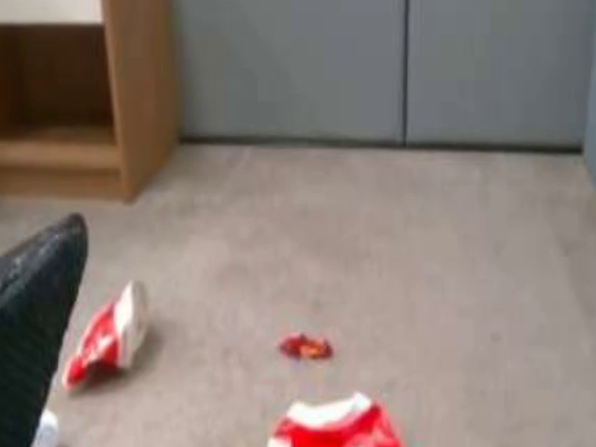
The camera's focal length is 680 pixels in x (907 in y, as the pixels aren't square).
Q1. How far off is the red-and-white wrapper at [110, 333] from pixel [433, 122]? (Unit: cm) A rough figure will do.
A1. Roughly 96 centimetres

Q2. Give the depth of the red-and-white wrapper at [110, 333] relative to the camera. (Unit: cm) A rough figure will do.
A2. Roughly 91 centimetres

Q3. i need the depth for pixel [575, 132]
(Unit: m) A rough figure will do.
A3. Roughly 1.56 metres

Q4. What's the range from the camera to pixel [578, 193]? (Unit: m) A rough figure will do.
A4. Roughly 1.36 metres

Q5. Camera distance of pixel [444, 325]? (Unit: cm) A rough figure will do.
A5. Roughly 100 centimetres

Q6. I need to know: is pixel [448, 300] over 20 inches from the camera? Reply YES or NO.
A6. YES

